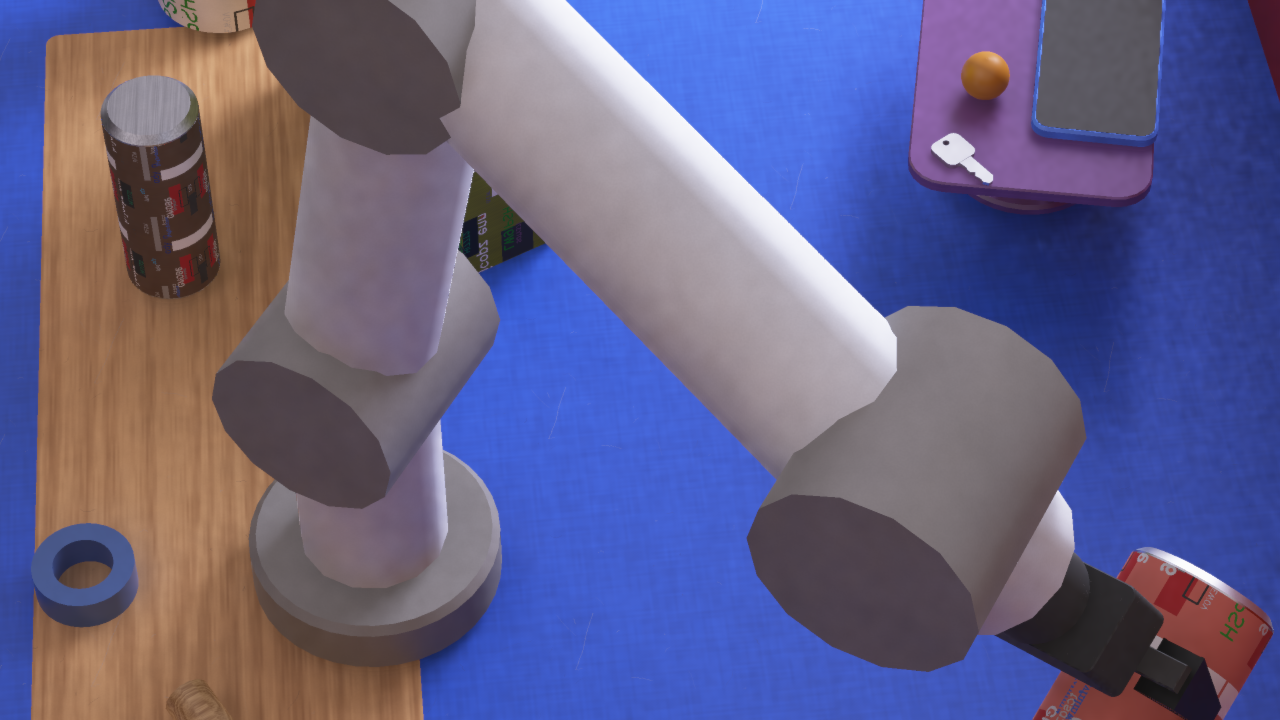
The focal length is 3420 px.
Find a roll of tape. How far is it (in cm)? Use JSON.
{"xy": [76, 551], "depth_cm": 181.4}
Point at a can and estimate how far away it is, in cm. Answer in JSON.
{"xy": [161, 186], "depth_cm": 186.4}
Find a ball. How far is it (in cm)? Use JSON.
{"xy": [985, 75], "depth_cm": 190.1}
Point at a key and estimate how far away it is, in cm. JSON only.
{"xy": [960, 157], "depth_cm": 188.9}
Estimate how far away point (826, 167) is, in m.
2.007
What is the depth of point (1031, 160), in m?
1.892
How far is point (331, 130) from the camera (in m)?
1.468
